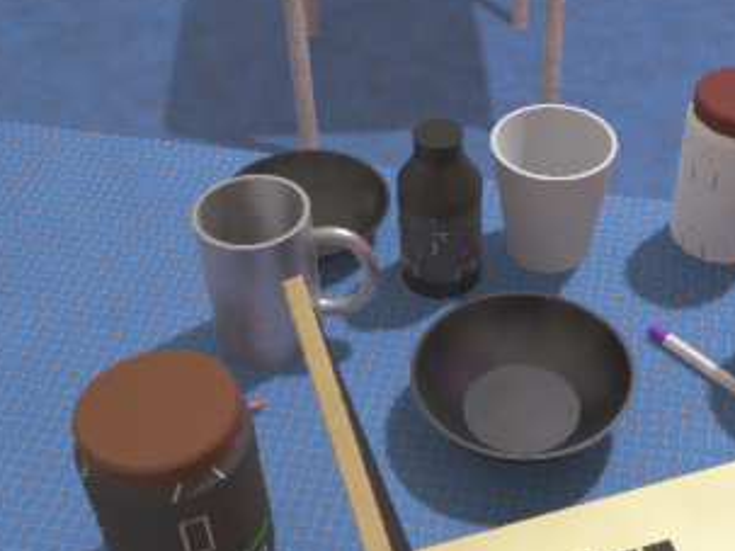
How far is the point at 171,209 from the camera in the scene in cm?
83.5

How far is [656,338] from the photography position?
711mm

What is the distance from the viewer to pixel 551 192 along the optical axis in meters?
0.707

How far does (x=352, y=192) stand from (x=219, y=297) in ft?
0.556

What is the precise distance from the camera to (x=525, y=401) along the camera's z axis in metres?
0.681

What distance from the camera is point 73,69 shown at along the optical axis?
2.139m

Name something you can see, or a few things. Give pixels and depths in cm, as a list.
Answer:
- mug (260,270): 66.3 cm
- bottle (440,212): 70.5 cm
- pencil (733,387): 67.4 cm

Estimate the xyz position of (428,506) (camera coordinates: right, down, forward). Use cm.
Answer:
(3.3, 12.4, 63.7)

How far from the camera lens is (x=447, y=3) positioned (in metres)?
2.253

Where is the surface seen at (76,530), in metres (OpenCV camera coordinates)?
(-0.151, 0.134, 0.643)

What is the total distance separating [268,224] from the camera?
2.366ft

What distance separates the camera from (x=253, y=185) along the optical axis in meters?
0.701
